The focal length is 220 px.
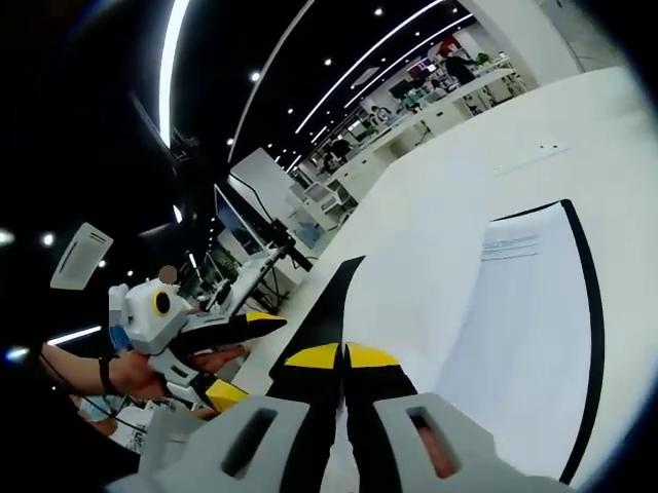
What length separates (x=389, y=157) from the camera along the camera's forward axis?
8.478 feet

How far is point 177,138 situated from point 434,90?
14.071 feet

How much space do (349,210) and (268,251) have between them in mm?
3064

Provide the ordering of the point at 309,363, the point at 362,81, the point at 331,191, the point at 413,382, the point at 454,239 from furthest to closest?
the point at 362,81
the point at 331,191
the point at 454,239
the point at 413,382
the point at 309,363

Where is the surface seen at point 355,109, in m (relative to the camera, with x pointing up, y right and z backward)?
(3.905, 0.503, -5.054)

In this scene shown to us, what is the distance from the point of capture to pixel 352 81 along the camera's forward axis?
15.173 ft

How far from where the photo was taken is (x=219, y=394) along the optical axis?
0.405 feet

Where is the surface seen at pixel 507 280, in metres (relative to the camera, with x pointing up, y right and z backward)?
(-0.029, 0.170, -0.167)

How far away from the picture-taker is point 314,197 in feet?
11.379

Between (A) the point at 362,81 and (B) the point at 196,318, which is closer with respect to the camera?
(B) the point at 196,318

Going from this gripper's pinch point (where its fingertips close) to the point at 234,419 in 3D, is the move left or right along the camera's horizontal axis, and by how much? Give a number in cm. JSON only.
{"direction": "left", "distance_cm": 3.3}

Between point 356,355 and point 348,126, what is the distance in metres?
6.259

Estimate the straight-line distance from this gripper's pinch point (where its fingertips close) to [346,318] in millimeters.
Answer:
224

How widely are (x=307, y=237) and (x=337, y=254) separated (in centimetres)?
343.8

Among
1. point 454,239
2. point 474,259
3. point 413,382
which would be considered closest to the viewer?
point 413,382

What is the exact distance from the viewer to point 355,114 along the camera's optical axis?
5105 mm

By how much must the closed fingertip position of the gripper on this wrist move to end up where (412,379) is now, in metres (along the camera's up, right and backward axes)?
(-0.060, 0.068, -0.046)

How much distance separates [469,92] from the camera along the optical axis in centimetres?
134.3

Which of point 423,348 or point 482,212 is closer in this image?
point 423,348

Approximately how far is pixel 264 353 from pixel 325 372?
0.468 metres

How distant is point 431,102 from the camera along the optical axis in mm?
2614

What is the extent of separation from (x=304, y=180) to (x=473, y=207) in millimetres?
5665

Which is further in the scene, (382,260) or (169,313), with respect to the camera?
(382,260)

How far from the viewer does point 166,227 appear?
4.618 ft

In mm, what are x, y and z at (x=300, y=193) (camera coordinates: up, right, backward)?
(1061, -662, -3859)

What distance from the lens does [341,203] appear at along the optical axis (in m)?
3.225

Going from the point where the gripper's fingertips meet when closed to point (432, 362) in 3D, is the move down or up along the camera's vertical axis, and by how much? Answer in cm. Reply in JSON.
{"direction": "down", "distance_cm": 4.3}
